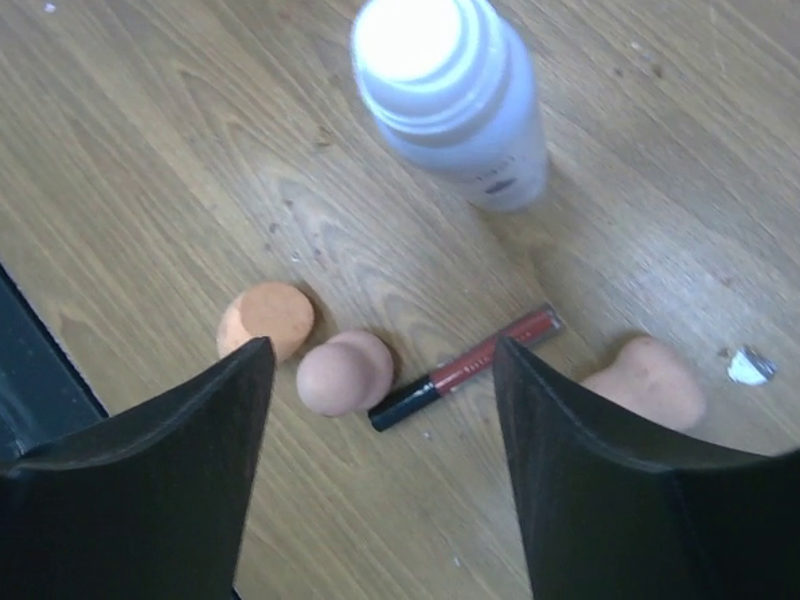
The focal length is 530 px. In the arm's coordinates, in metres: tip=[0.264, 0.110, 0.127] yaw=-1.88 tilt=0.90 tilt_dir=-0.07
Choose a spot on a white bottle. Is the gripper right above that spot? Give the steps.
White bottle: pixel (443, 67)
Spot straight below the gripper: (458, 318)
Error right in the image ≈ 0.027 m (as if seen from straight overhead; perspective puts the point's pixel left of the landing spot)
Error up in the image ≈ 0.061 m
Image right, in the arm's axes = (cos(yaw), sin(yaw)) = (cos(-1.88), sin(-1.88)) = (-0.304, -0.953)
Image up, in the arm's axes = (-sin(yaw), cos(yaw)) = (0.953, -0.304)
Move = error right × image right + error up × image up = 0.027 × (-0.304, -0.953) + 0.061 × (0.953, -0.304) = (0.050, -0.044) m
Target = tip + move = (0.264, 0.110) + (0.050, -0.044) = (0.314, 0.066) m
Distance to move = √(0.050² + (-0.044)²) = 0.067 m
Lined up (within 0.02 m)? 0.067 ≥ 0.02, so no
